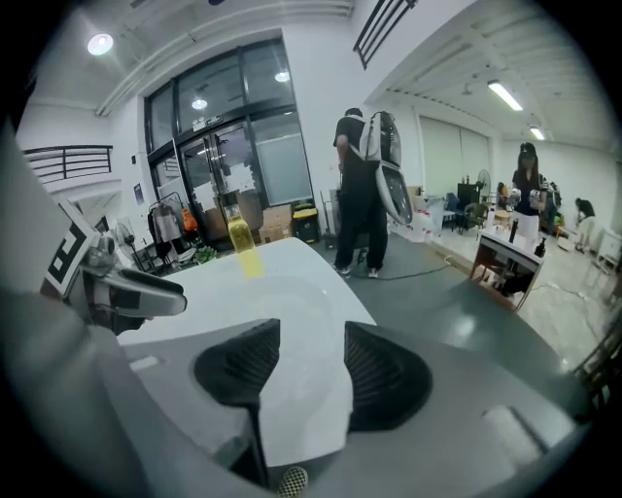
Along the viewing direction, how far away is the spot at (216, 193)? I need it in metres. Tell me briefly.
About 2.51 metres from the camera.

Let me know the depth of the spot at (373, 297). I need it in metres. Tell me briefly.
Roughly 1.21 metres.

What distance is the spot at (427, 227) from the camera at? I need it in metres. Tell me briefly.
It's roughly 1.91 metres from the lens.

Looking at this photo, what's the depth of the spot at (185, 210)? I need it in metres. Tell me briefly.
2.20 metres.

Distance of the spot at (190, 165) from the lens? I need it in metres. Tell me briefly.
Depth: 2.20 metres.

